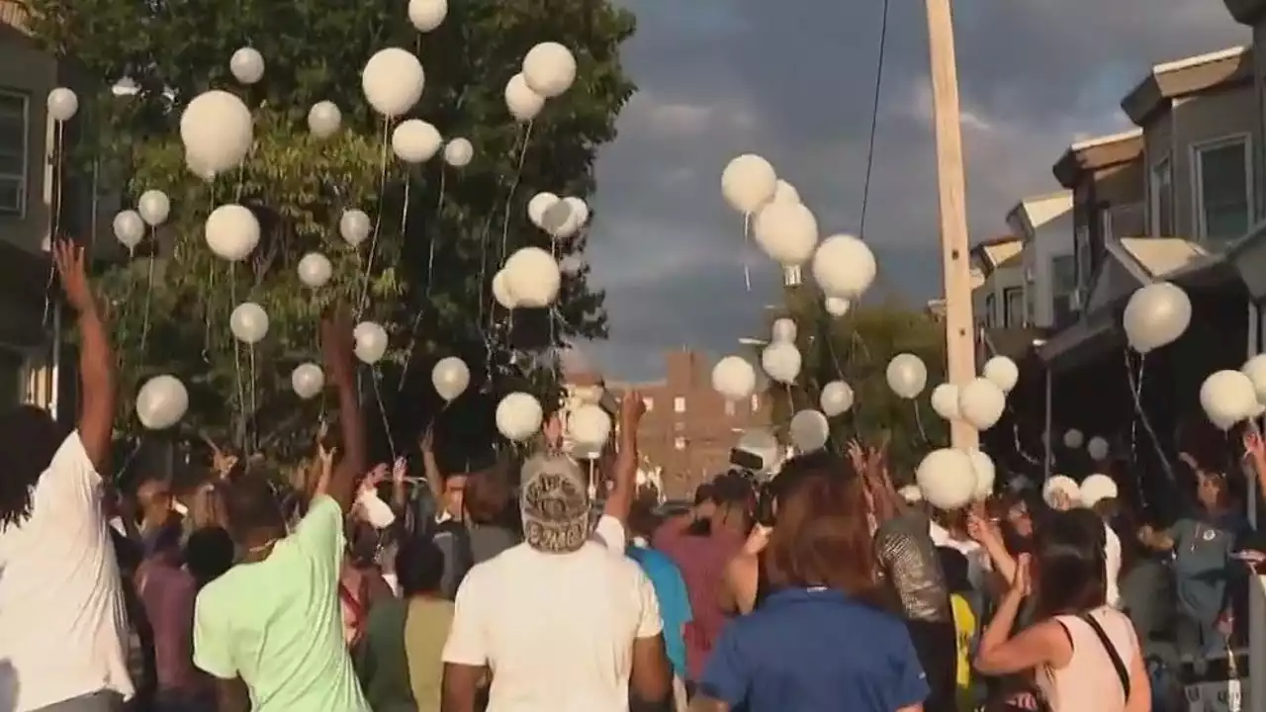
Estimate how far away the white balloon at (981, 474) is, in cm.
984.4
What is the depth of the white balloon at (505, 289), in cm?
1339.1
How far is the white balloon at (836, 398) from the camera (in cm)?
1300.8
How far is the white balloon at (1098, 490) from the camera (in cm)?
1300.0
